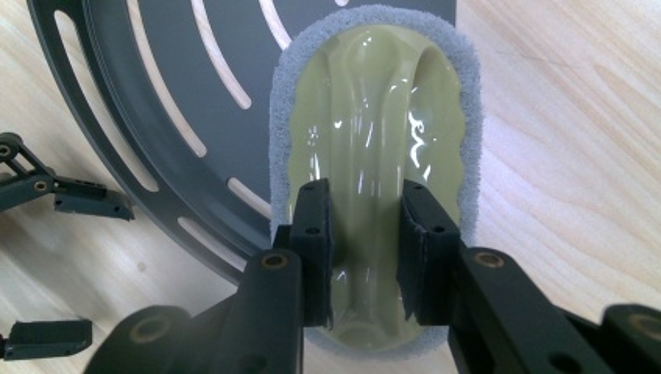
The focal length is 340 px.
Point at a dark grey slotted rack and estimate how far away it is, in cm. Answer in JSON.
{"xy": [194, 197], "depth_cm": 21.1}
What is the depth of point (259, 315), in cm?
5.7
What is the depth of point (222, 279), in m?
0.21
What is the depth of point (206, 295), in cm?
21.7
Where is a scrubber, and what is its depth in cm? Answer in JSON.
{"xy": [378, 112], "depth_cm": 9.5}
